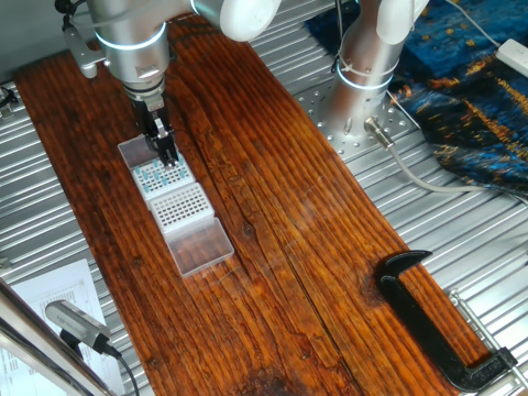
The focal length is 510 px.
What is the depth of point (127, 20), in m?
0.668
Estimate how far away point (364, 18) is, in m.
0.976
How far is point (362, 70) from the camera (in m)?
1.068
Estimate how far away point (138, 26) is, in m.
0.683
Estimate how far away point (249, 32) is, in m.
0.678
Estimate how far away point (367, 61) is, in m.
1.042
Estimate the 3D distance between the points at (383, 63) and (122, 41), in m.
0.576
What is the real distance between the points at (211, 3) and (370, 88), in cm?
55.4
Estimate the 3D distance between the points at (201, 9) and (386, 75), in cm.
54.8
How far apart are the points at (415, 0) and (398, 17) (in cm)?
3.9
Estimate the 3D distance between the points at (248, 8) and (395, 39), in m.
0.461
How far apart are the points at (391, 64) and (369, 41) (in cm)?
9.0
